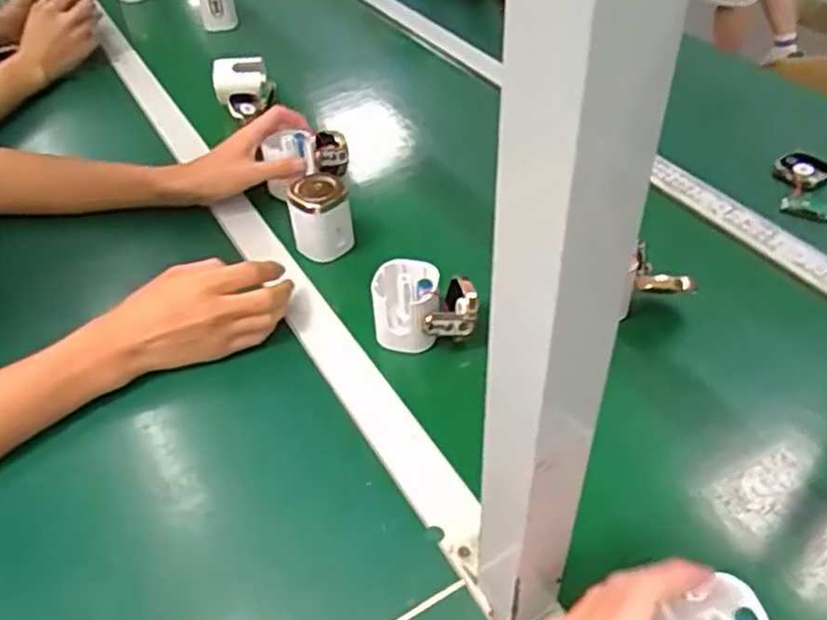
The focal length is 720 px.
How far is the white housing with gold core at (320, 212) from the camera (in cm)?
73.3
